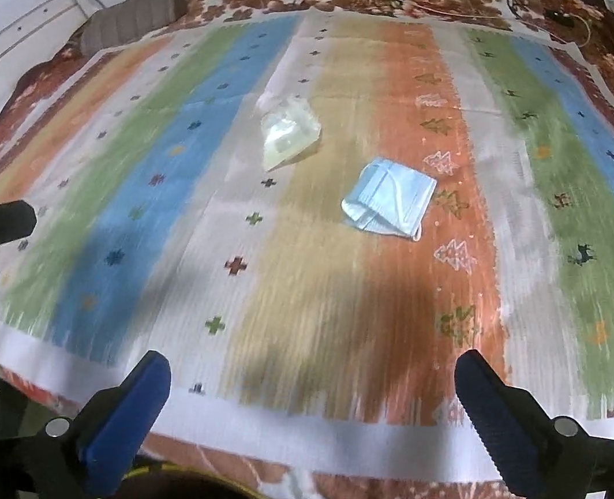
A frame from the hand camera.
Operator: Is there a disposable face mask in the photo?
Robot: Yes, a disposable face mask is lying there.
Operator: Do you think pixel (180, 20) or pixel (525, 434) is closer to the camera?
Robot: pixel (525, 434)
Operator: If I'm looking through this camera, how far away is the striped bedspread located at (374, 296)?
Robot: 281 mm
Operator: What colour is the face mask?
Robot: Light blue
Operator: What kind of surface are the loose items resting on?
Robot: They are resting on a striped, multicoloured cloth with small printed motifs.
